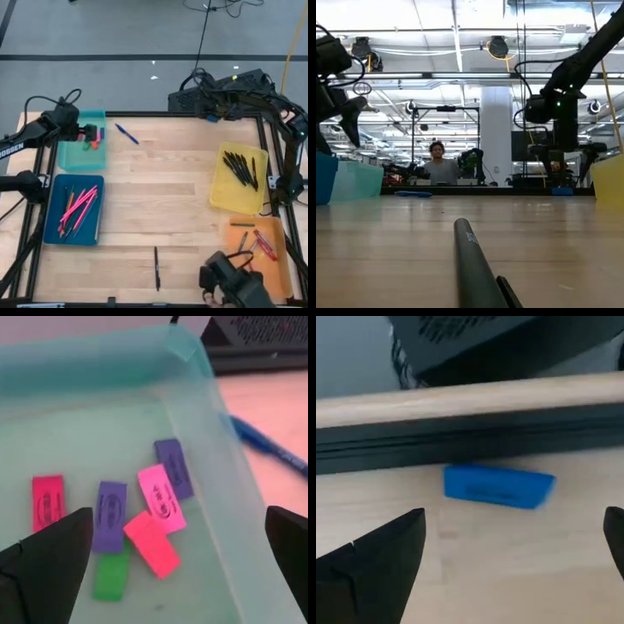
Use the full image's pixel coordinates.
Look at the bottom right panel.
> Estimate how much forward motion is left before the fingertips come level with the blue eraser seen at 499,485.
Measured along the approach axis, the fingertips are short of the blue eraser seen at 499,485 by 2.2 cm.
